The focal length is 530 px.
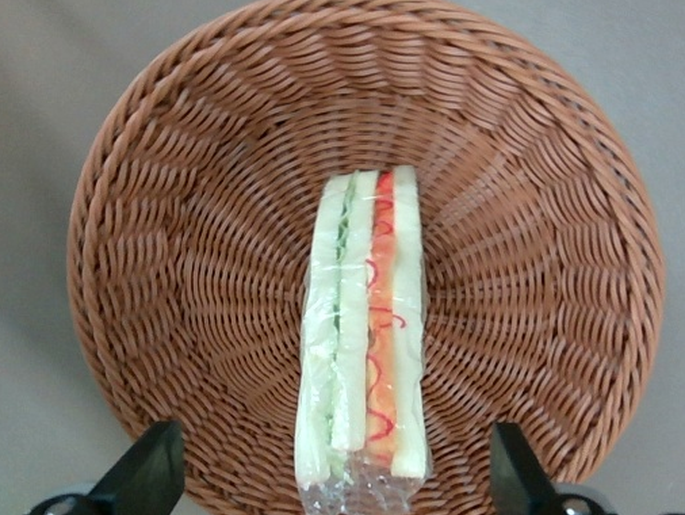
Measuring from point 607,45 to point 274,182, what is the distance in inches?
7.25

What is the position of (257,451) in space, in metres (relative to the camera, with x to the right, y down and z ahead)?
(-0.051, 0.118, 0.321)

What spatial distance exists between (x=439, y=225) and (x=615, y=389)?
0.389ft

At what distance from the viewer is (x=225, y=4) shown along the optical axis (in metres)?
0.282

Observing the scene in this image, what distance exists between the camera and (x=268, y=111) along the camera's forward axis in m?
0.284

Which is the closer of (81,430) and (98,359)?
(98,359)

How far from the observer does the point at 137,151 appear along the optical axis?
264mm

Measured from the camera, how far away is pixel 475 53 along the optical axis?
21.5cm

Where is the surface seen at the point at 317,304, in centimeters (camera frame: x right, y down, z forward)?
(-1.0, 2.0, 22.7)

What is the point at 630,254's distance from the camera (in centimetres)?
22.3

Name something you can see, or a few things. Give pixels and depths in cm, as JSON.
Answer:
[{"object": "sandwich", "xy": [359, 343], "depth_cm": 21.0}]

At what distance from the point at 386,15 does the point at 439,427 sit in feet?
0.740

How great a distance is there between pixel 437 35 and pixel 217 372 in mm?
230

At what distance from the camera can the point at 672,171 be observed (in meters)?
0.258

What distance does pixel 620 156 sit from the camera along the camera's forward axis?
21.3cm

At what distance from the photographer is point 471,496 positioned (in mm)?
287

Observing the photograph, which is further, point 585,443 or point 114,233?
point 114,233

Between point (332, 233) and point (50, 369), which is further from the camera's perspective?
point (50, 369)
